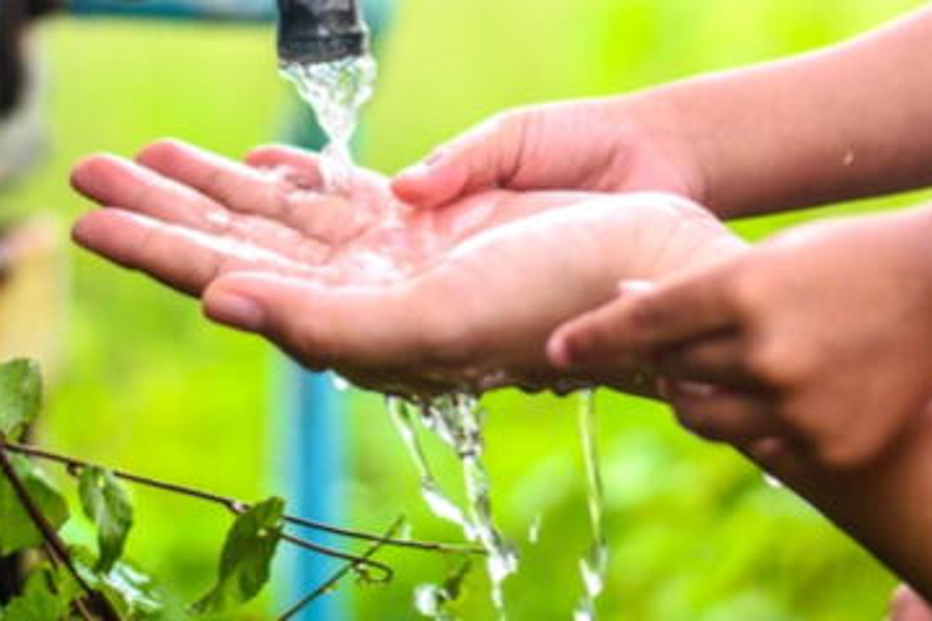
How much jaw opening does the plant stem at 244,505 require? Measure in mm.
About 2 millimetres

What's the distance to the plant stem at 244,505 from the camera position? Measure in mm.
About 860 millimetres

